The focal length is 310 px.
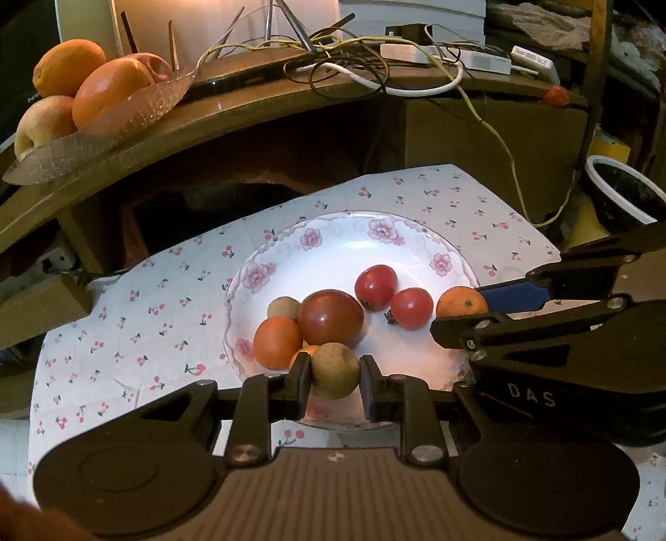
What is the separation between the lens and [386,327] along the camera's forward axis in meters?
0.225

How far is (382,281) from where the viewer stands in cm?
22.1

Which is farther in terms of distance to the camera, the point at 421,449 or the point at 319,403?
the point at 319,403

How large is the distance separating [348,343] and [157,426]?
14.5 centimetres

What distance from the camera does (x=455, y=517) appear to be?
0.132ft

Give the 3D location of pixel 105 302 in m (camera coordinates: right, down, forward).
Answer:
(-0.254, 0.016, 0.274)

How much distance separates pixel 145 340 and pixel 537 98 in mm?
631

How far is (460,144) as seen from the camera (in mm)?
365

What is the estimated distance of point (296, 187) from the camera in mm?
364

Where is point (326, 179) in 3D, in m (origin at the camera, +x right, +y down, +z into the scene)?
(-0.012, -0.144, 0.394)

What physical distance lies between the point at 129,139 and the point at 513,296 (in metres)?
0.339

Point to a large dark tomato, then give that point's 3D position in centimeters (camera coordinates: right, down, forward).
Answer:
(330,318), at (-0.3, 1.9, 19.1)

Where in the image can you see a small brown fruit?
(335, 370)

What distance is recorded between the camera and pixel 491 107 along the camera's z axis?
1.100 feet

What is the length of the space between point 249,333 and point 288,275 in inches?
2.49

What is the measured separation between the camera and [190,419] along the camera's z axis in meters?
0.071

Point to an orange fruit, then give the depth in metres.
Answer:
(277, 342), 0.186 metres

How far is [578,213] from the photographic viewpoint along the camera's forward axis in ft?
1.622

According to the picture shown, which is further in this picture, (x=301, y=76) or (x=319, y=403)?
(x=301, y=76)

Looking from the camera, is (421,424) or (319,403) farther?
(319,403)
